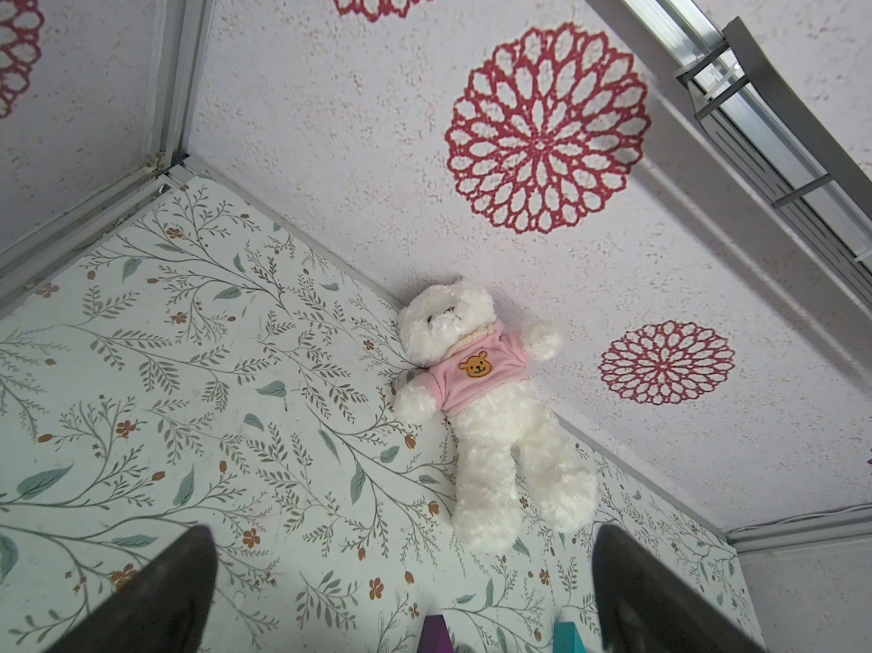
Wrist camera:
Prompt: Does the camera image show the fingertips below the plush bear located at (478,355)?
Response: yes

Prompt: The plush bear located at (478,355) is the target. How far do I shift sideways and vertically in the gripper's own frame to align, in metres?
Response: 0.084 metres right, 0.168 metres down

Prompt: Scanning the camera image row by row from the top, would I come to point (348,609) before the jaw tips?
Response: no

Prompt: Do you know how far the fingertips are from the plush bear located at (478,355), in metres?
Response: approx 0.402 metres

